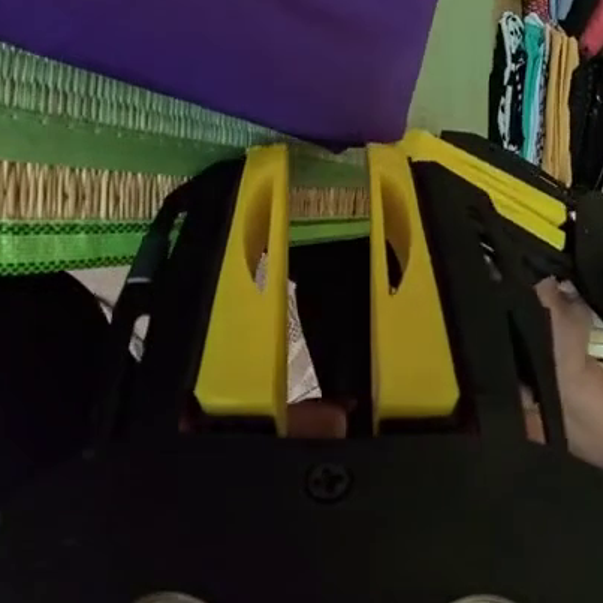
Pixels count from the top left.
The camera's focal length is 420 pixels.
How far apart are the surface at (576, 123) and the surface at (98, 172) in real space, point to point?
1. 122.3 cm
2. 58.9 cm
1
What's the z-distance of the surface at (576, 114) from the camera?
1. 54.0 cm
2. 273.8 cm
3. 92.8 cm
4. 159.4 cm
3
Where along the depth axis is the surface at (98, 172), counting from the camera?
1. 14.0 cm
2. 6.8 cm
1
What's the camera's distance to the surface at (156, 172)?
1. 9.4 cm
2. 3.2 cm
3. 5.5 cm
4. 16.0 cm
4
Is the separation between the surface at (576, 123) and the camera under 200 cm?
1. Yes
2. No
1
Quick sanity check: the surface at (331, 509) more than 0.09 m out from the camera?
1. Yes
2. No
2
